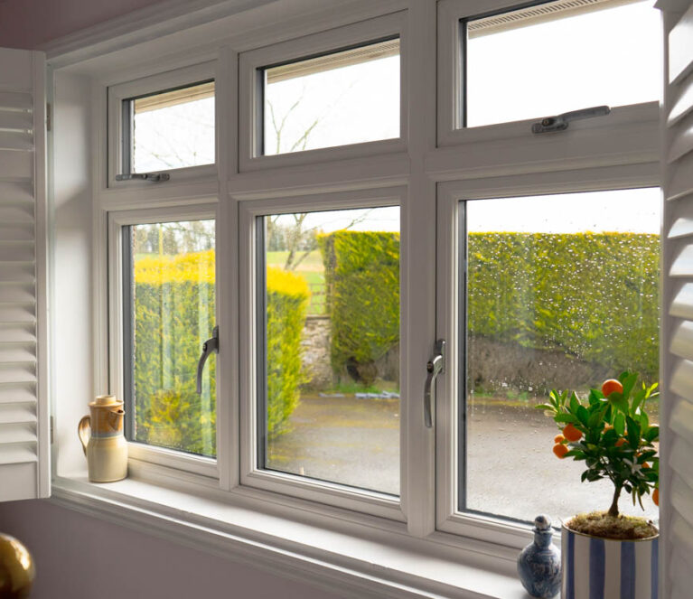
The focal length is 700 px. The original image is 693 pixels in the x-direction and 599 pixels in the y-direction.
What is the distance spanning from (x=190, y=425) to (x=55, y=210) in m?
0.81

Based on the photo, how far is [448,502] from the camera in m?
1.57

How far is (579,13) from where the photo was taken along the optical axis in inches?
54.2

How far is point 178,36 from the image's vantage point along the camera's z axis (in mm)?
1931

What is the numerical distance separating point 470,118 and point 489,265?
0.33m

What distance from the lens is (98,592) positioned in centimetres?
213

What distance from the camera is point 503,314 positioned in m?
1.50

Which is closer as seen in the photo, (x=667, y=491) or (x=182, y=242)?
(x=667, y=491)

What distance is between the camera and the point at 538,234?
1442 mm

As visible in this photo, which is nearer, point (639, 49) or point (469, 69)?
point (639, 49)

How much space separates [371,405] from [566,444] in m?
0.62

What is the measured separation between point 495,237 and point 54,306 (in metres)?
1.46

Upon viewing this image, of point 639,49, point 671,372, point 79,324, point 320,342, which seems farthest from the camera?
point 79,324

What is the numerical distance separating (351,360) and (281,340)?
9.4 inches

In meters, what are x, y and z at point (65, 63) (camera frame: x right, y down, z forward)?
(-0.88, -0.74, 2.22)

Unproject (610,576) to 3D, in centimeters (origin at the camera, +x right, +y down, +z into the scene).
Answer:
(42, 44, 112)

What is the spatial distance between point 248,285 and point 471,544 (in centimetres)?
89

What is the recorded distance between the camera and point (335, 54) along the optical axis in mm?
1783

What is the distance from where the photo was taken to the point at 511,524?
149 cm

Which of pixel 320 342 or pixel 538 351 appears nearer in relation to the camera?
pixel 538 351

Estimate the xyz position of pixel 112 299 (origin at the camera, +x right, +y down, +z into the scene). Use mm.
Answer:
(-768, 0, 2314)

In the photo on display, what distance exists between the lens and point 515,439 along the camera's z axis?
1495mm

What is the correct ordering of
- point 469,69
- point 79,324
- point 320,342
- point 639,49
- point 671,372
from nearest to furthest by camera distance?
point 671,372 → point 639,49 → point 469,69 → point 320,342 → point 79,324
